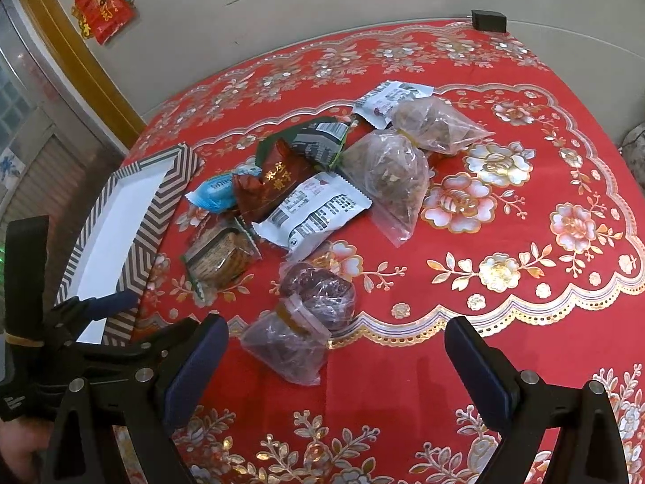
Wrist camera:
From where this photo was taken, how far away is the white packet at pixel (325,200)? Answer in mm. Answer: About 207 mm
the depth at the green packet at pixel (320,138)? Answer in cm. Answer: About 22.3 cm
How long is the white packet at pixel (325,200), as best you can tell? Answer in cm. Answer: About 7.6 cm
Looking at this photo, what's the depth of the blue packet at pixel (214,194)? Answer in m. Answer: About 0.218 m
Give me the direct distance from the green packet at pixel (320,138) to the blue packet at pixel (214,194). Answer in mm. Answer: About 104 mm
